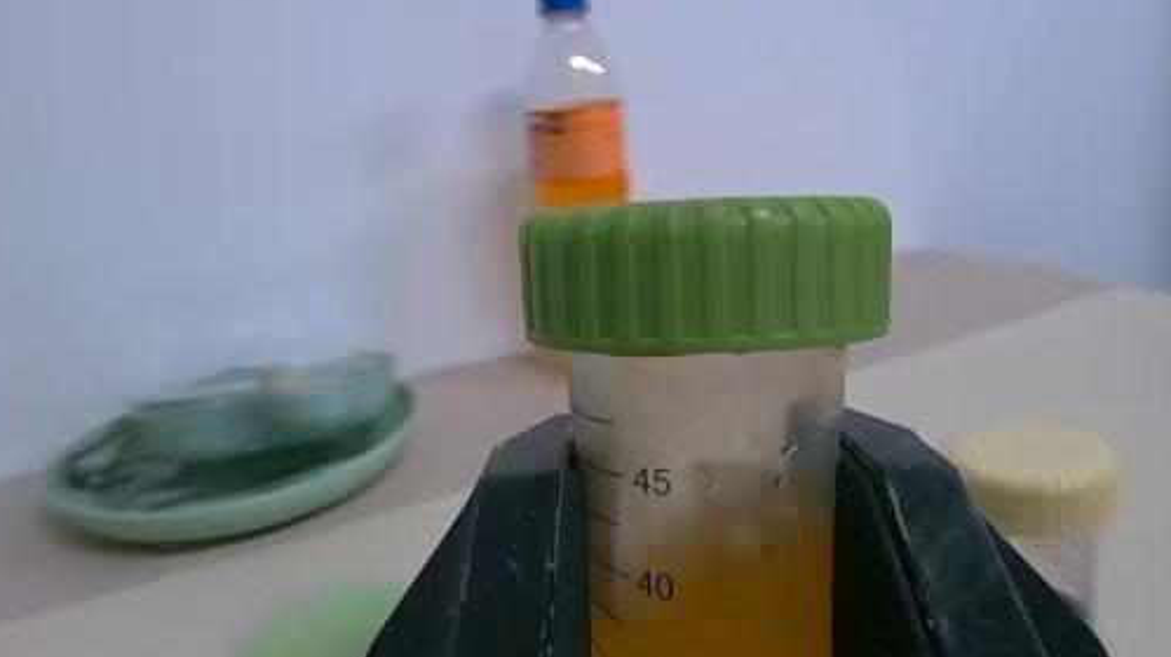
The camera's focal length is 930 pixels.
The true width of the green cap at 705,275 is 0.5 in.
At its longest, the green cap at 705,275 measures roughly 1.3 in.
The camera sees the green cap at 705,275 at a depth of 2.9 in.
